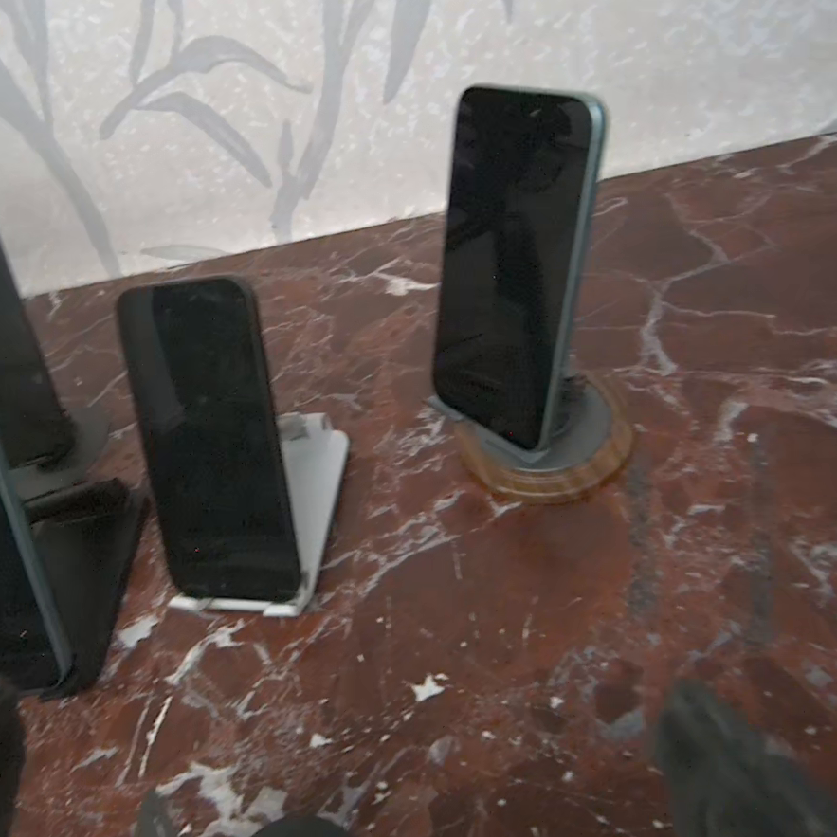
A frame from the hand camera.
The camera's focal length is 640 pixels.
Which of the two, the phone at (527,137) or the round wooden stand, is further from the camera? Answer in a sentence. Of the phone at (527,137) and the round wooden stand, the one farther from the camera is the round wooden stand.
longest dimension the phone at (527,137)
Give it in centimeters. Answer in a sentence. The true length of the phone at (527,137), not its pixel size, is 15 cm.
